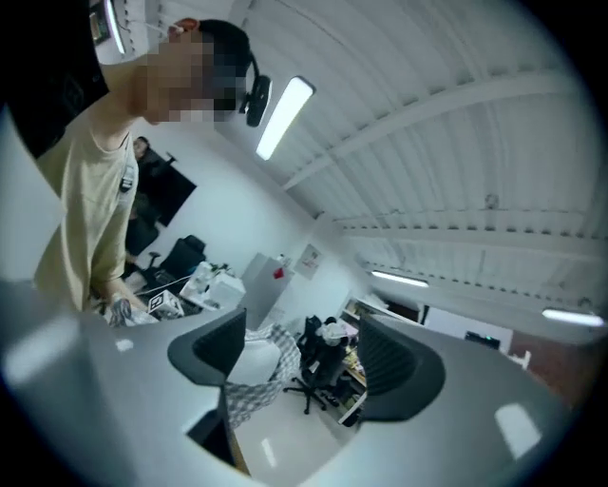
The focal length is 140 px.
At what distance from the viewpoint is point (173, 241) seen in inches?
56.53

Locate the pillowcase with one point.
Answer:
(252, 395)
